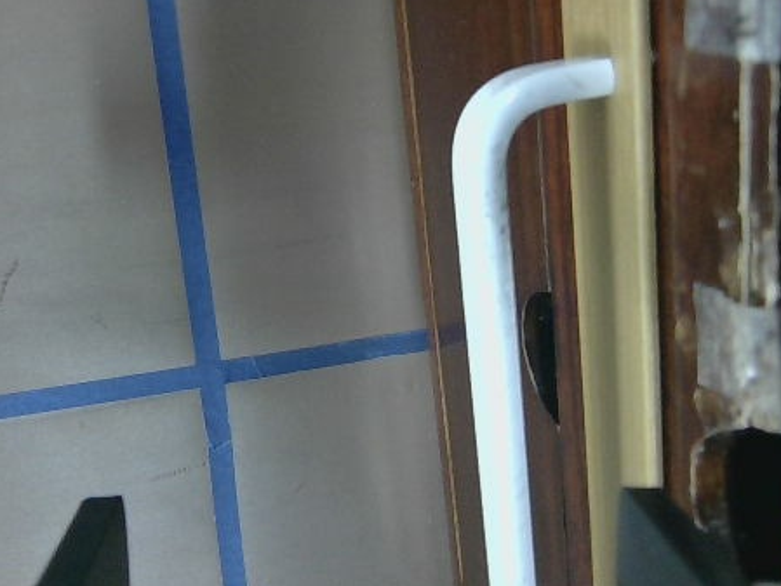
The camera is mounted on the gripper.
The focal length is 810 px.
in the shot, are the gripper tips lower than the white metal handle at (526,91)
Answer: Yes.
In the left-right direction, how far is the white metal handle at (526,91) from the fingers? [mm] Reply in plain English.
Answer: The left-right offset of the white metal handle at (526,91) with respect to the end effector is 31 millimeters to the right.
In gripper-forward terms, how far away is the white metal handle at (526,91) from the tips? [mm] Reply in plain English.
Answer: The remaining forward travel before the fingers are even with the white metal handle at (526,91) is 6 millimeters.
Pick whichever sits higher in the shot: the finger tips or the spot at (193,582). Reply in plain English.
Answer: The finger tips are higher in the shot.
